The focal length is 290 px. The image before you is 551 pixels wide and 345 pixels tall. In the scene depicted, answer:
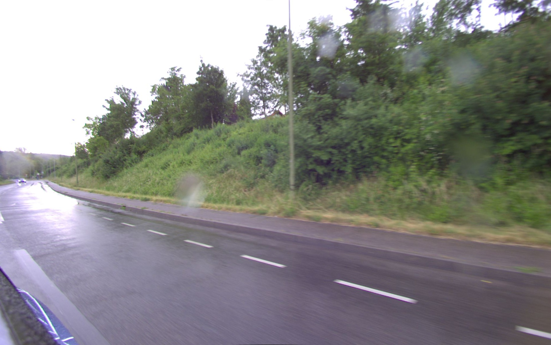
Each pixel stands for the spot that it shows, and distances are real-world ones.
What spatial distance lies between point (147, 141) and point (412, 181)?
95.9 ft

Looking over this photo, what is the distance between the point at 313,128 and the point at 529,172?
5.99 metres

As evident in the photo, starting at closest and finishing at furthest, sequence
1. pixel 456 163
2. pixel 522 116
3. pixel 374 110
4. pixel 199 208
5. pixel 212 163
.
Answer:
pixel 522 116 → pixel 456 163 → pixel 374 110 → pixel 199 208 → pixel 212 163

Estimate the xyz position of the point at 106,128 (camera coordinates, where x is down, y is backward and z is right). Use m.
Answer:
(-6.11, -41.96, -24.11)

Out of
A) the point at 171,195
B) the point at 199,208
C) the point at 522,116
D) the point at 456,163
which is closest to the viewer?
the point at 522,116

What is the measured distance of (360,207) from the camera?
857cm

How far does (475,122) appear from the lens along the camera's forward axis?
7692 mm

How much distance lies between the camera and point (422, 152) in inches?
340

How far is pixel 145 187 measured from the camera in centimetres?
1959

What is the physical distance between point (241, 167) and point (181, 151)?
9.41 m

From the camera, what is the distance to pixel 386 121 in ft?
30.2

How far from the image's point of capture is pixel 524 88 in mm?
6573

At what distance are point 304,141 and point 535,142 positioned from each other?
233 inches

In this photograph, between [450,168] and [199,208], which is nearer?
[450,168]

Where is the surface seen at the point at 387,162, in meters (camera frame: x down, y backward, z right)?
(-0.29, -9.10, 3.70)

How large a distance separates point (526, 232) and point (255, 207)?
758 centimetres

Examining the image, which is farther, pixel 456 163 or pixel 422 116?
pixel 422 116

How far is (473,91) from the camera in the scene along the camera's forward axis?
816 centimetres

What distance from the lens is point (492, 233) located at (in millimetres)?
5716

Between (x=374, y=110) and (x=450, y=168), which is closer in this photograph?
(x=450, y=168)

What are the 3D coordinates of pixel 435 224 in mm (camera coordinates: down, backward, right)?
(1180, -6500, 3727)

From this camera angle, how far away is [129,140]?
103ft

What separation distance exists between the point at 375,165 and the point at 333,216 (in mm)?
2596
